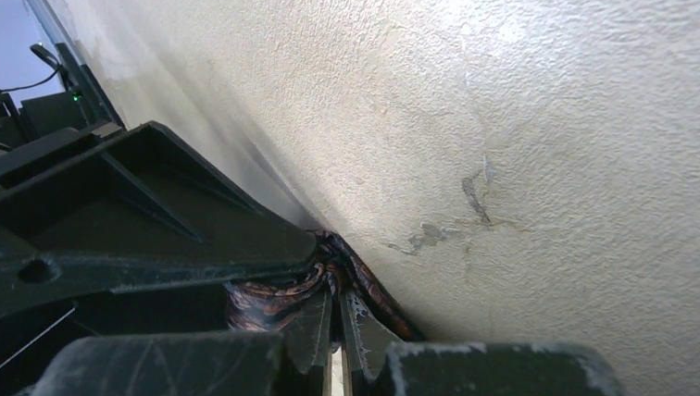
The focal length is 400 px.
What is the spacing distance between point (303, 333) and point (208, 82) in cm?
13.5

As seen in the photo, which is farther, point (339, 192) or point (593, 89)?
point (339, 192)

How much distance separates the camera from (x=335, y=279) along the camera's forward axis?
0.138 metres

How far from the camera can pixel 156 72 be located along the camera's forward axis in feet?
0.793

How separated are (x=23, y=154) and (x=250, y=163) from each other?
82mm

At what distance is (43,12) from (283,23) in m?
0.606

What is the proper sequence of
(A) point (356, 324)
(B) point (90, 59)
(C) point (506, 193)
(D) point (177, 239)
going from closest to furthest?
(C) point (506, 193) < (A) point (356, 324) < (D) point (177, 239) < (B) point (90, 59)

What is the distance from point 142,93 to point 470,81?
28.2 cm

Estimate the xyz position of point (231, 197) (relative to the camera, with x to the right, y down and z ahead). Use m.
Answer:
(-0.044, 0.000, 0.147)

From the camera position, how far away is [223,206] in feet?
0.474

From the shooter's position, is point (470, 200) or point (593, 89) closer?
point (593, 89)

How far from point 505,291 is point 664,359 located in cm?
3.1

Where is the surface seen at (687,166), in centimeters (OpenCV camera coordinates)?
(4.8, -0.5, 5.7)

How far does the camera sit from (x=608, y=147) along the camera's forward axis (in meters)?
0.064

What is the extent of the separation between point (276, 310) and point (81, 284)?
58 mm

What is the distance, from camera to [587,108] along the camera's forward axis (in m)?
0.064

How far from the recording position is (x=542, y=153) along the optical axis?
7.3 cm

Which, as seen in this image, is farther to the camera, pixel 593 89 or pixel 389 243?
pixel 389 243

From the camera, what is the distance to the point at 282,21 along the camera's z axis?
120mm

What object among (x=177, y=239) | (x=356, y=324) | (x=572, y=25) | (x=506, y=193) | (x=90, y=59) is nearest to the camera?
(x=572, y=25)

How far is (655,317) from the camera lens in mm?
69

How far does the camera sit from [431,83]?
8.6 cm

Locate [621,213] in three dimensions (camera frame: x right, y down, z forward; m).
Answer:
(0.045, 0.003, 0.067)
